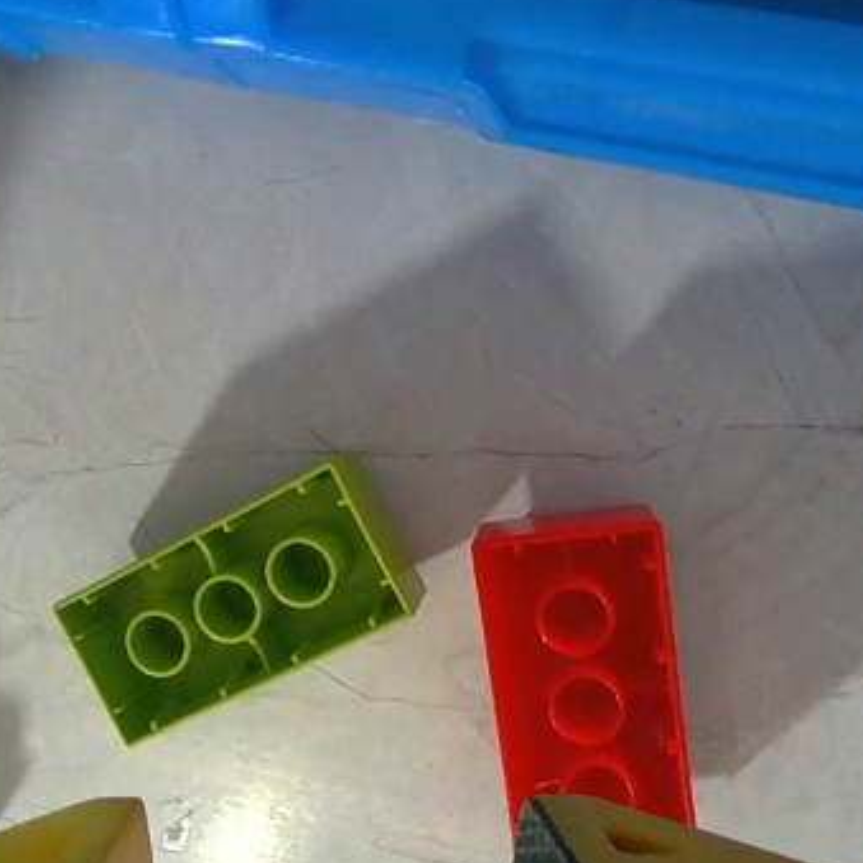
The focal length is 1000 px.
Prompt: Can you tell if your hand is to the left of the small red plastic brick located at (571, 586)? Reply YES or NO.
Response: YES.

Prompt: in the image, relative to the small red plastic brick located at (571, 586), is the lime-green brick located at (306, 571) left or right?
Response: left

